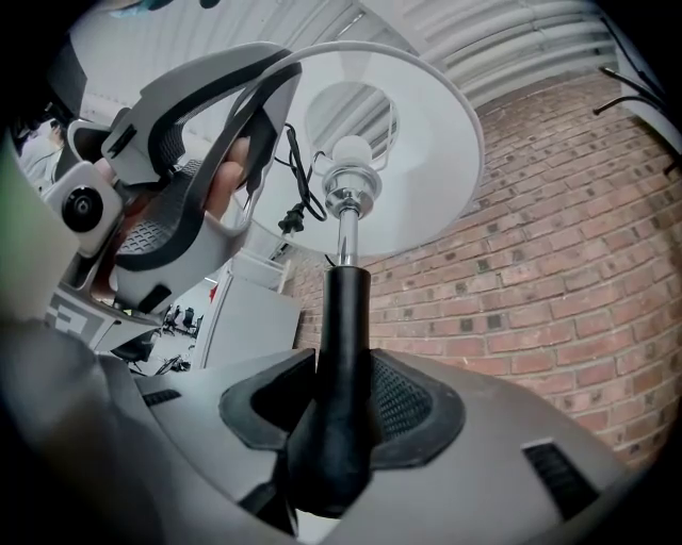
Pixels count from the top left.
Check if the black stem at column 343, row 320 is closer to camera than the spot at pixel column 418, row 265.
Answer:
Yes
Answer this for the image: the spot at pixel column 218, row 361 closer to the camera than the spot at pixel column 439, row 325?
Answer:
No
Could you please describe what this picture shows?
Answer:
A gripper holds the black stem of a lamp with a white shade and a bulb, with a second gripper-like device at the left and a red brick wall behind.
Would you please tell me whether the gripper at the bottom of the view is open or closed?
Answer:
Closed around an object.
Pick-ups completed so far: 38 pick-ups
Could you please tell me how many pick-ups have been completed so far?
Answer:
So far, 38 pick-ups have been completed.
